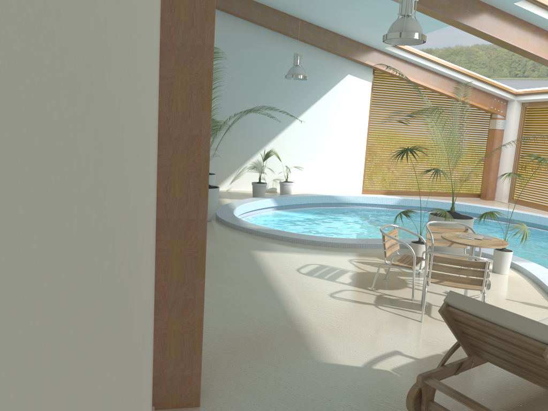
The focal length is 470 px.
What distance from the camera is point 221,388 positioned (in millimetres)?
3298

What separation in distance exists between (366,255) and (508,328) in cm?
452

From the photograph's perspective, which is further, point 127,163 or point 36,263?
point 127,163

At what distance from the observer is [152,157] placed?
1.90 meters

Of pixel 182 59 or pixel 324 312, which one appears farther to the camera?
pixel 324 312

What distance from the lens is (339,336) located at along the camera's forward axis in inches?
168

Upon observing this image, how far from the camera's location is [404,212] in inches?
266

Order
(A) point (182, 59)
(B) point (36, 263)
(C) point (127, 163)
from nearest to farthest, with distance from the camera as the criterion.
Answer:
1. (B) point (36, 263)
2. (C) point (127, 163)
3. (A) point (182, 59)

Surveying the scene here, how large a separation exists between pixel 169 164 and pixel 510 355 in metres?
2.32

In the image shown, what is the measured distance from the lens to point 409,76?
1353cm

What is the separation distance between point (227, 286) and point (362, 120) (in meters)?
9.55

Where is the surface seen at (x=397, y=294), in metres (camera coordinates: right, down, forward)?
(1.43, 1.03, 5.49)

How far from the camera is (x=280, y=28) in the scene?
1255 cm

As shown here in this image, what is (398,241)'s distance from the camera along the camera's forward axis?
530 cm

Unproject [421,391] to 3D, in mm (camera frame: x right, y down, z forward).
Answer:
(946, 1190, 3036)

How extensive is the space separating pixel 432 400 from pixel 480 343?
477 millimetres

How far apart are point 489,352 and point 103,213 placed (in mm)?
3156

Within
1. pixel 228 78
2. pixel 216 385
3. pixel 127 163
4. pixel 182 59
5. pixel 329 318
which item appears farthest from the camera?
pixel 228 78

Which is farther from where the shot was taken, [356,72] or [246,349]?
[356,72]

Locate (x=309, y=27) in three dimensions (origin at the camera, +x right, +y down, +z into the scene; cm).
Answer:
(95, -478, 1270)

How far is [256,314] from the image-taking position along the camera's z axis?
4.64 metres

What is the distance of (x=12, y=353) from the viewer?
21 cm

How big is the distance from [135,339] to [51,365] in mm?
879
